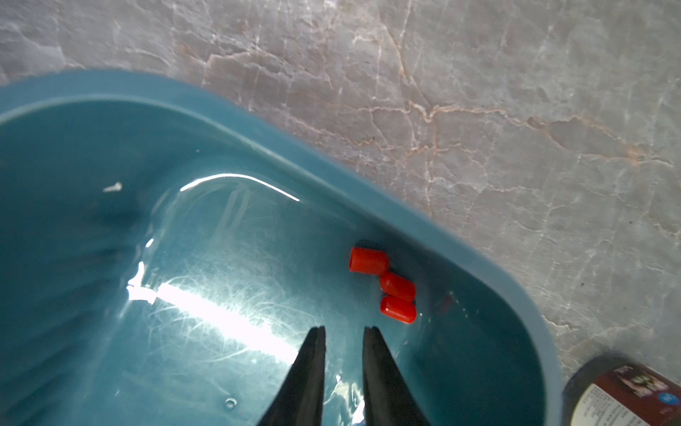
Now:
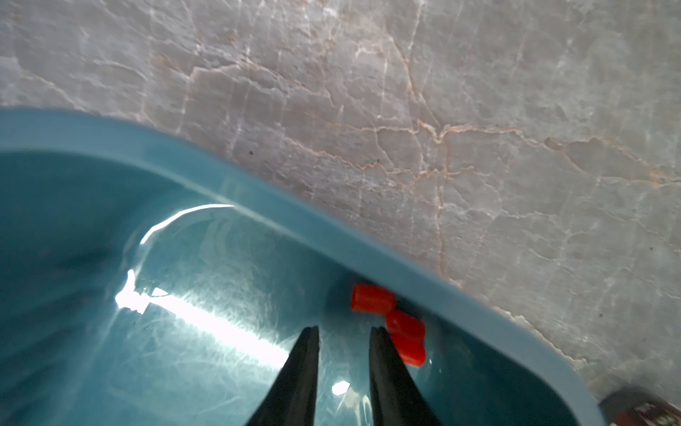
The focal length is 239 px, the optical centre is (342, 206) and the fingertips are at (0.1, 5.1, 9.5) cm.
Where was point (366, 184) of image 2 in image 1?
[363, 159]
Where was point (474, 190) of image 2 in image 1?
[462, 165]
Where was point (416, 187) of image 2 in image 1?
[408, 162]
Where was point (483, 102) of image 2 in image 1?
[469, 84]
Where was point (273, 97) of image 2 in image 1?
[280, 80]
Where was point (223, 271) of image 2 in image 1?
[236, 235]
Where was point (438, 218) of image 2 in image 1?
[428, 191]
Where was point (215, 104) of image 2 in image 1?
[229, 87]
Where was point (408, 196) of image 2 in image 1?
[400, 171]
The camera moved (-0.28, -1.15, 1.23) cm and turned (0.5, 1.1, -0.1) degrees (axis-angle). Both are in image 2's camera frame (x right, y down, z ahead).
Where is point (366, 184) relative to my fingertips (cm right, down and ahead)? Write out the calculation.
Same point in image 1: (363, 159)
Lens distortion: small, but non-square pixels can throw off triangulation
Depth ~ 10.5 cm
Right of the camera = (x - centre x) * depth / focal length = (366 - 342) * 10.5 / 239 = 1.1 cm
Down from the camera = (y - centre y) * depth / focal length = (184 - 206) * 10.5 / 239 = -1.0 cm
Offset = (right, down, depth) - fingertips = (1.1, -1.0, 10.5) - (0.1, 5.1, 9.5) = (1.0, -6.1, 1.0) cm
Between the fingers? no
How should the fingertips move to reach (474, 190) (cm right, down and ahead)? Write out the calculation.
Same point in image 1: (462, 165)
Lens distortion: small
With the camera's turn undone = (462, 165) rotated by (-0.5, -1.1, 0.1) degrees = (456, 168)
Shift in y = 168 - 190 = -22 px
Pixels from centre = 168 - 206 = -38 px
Depth = (focal length * move down - pixels from centre * move ahead) / shift = (239 * (-1.15) - (-38) * 1.23) / (-22) = (-274.85 - (-46.74)) / (-22) = -228.11 / (-22) = 10.4 cm
Right of the camera = (x - centre x) * depth / focal length = (474 - 342) * 10.4 / 239 = 5.7 cm
Down from the camera = (y - centre y) * depth / focal length = (190 - 206) * 10.4 / 239 = -0.7 cm
Offset = (right, down, depth) - fingertips = (5.7, -0.7, 10.4) - (0.1, 5.1, 9.5) = (5.6, -5.8, 0.9) cm
Between the fingers? no
